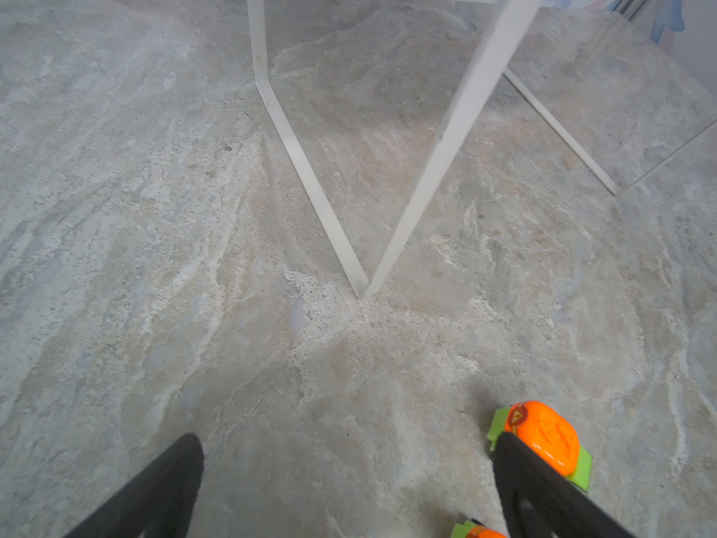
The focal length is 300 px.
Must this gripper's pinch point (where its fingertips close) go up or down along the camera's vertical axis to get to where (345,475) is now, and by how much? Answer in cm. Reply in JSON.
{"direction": "down", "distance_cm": 4.4}

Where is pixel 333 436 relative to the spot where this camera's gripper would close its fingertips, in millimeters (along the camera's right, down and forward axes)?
(-10, 29, 62)

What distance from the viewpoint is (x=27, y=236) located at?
0.17 m

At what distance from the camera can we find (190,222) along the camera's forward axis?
0.19 m

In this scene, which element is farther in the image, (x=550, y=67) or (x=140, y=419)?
(x=550, y=67)

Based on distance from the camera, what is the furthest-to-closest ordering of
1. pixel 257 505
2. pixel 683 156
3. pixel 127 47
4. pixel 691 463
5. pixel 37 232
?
1. pixel 683 156
2. pixel 127 47
3. pixel 691 463
4. pixel 37 232
5. pixel 257 505

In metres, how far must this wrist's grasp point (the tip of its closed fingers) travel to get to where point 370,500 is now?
0.07

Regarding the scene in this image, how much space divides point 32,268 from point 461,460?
9.93 inches

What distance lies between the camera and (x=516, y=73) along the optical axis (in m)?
0.38

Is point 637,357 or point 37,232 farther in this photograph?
point 637,357

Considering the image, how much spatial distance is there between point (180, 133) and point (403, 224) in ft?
0.63

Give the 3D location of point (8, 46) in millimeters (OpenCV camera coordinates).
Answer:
(-266, -158, 223)

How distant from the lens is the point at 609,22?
0.52m

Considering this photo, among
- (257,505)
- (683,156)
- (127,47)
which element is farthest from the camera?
(683,156)

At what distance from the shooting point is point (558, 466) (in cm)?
13.9

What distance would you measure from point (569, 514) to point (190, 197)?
0.744 ft

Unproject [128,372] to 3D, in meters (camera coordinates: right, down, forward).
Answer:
(-0.115, 0.049, 0.147)

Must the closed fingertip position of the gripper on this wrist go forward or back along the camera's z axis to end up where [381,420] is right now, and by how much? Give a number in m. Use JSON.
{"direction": "forward", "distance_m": 0.071}

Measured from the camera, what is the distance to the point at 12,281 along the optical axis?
0.15 m

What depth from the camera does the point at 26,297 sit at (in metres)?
0.15

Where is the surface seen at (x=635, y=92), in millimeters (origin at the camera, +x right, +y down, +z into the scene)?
(370, -221, 422)

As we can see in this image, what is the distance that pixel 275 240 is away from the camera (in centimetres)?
19.9

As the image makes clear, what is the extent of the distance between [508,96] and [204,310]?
370 millimetres

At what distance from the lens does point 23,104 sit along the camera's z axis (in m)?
0.20

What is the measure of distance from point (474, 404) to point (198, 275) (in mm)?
178

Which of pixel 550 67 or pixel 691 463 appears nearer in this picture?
pixel 691 463

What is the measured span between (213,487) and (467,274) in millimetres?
191
